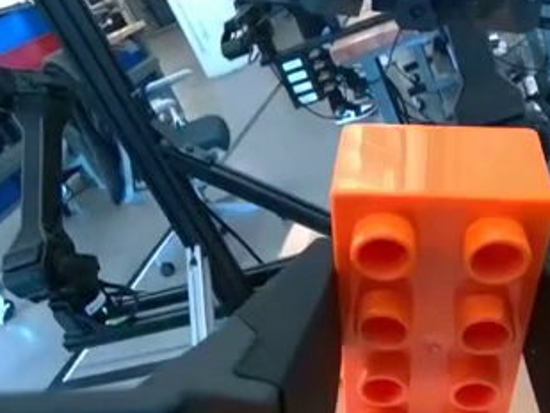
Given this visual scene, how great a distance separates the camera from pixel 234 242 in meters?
0.807

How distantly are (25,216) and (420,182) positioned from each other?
0.798m

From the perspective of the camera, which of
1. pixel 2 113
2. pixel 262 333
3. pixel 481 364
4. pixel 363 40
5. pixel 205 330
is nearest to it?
pixel 262 333

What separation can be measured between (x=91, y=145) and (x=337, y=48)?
1.192m

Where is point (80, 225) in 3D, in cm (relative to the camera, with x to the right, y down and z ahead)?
(-126.6, 11.4, 414.3)

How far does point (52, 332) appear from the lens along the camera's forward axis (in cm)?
293.7

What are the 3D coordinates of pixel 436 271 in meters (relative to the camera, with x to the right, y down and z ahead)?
(0.023, 0.009, 0.080)

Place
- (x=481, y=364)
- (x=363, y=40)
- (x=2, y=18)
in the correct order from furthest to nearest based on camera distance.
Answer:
1. (x=2, y=18)
2. (x=363, y=40)
3. (x=481, y=364)

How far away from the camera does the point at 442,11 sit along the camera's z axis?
28.9cm

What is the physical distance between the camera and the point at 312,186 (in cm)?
281.4

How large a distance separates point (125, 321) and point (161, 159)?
28.6cm

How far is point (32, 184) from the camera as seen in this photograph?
806mm

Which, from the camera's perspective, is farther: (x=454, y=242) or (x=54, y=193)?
(x=54, y=193)

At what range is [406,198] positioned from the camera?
0.074 metres

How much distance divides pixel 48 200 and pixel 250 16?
1213 mm

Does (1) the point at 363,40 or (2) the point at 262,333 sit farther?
(1) the point at 363,40

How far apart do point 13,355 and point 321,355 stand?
10.333ft

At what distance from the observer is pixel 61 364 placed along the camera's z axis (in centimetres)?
264.2

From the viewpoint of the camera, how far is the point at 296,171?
3.032 meters

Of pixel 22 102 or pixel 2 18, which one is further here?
pixel 2 18

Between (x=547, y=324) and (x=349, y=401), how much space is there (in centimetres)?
3.8

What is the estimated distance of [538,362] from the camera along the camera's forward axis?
87 mm

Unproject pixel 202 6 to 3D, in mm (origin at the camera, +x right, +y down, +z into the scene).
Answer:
(-647, -1817, 5281)
